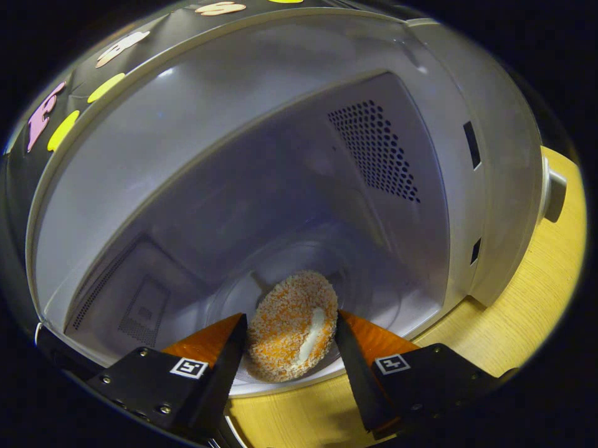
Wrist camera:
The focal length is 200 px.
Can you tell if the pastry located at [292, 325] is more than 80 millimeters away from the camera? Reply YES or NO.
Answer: YES
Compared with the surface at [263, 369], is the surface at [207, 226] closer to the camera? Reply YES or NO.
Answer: NO
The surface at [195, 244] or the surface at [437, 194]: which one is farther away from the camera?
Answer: the surface at [195, 244]
